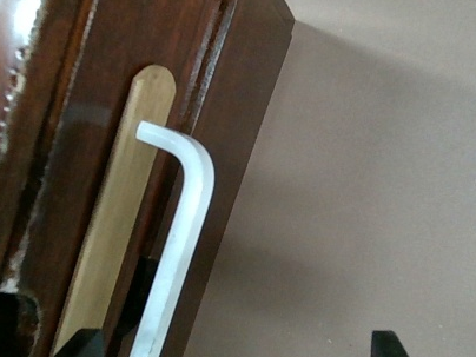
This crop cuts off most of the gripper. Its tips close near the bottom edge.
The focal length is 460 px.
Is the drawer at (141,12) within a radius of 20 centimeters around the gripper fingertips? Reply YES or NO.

YES

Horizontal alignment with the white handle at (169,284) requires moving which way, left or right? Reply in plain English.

The white handle at (169,284) lies to the gripper's left.

